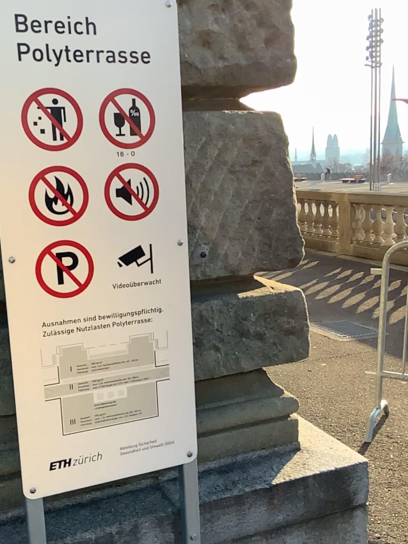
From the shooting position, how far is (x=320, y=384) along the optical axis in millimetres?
4486

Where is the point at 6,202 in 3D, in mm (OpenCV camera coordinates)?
(-412, -144, 1373)

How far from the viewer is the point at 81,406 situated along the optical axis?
1.51 metres

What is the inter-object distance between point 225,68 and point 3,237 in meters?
0.81

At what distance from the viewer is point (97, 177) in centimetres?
143

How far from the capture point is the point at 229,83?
1.84 metres

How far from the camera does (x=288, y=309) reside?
186 cm

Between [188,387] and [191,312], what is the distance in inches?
9.3

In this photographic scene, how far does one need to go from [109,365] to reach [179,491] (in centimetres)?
43

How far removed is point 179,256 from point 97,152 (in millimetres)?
303

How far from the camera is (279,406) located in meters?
1.94

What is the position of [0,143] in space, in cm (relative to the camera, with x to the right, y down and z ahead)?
(-43, -27, 137)

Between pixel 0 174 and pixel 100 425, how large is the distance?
2.02 feet

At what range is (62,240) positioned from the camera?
142cm

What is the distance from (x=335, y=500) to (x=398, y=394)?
2579 mm

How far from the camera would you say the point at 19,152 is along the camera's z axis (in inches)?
53.8

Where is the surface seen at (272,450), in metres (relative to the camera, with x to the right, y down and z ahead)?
(0.20, 0.52, 1.94)

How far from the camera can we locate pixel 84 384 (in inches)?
58.9
